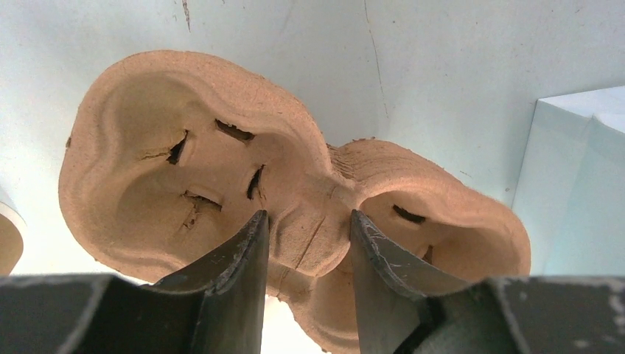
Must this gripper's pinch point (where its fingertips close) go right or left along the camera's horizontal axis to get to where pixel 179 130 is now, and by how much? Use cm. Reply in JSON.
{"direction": "left", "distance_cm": 6.1}

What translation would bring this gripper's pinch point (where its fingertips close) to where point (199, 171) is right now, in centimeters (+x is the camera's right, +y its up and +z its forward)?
(-5.6, 2.1, 0.9)

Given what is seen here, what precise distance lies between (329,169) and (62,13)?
0.184 metres

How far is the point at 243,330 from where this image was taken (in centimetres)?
8.3

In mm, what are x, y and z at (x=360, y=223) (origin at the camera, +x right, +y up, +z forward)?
(18, -17, 122)

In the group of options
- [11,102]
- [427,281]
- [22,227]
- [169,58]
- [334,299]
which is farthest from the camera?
[22,227]

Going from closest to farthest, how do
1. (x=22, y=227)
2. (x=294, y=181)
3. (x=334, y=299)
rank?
1. (x=294, y=181)
2. (x=334, y=299)
3. (x=22, y=227)

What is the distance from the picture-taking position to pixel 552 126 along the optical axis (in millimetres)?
263

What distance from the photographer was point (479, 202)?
14.6 centimetres

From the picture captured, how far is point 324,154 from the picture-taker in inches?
5.12

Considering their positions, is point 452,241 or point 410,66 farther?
point 410,66

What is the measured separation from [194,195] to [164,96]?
0.054 m

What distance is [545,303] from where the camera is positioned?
0.103ft

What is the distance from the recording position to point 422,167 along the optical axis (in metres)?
0.149

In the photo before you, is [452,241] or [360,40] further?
[360,40]

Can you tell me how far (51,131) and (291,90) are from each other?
16.3cm

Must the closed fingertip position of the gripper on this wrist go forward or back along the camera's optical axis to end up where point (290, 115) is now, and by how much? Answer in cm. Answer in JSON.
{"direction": "back", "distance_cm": 2.5}

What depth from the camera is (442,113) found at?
0.261 meters

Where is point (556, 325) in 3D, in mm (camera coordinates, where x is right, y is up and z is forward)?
(23, -14, 30)

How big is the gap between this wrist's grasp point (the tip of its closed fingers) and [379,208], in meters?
0.043

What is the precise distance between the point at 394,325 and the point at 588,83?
328 millimetres

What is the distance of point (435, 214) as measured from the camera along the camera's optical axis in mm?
147

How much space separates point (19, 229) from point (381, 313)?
28.7cm

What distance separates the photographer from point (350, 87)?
23.5 cm

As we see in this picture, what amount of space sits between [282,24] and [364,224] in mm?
152

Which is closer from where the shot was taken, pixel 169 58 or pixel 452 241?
pixel 169 58

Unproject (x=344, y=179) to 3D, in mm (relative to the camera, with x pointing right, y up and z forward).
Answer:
(13, -1, 134)
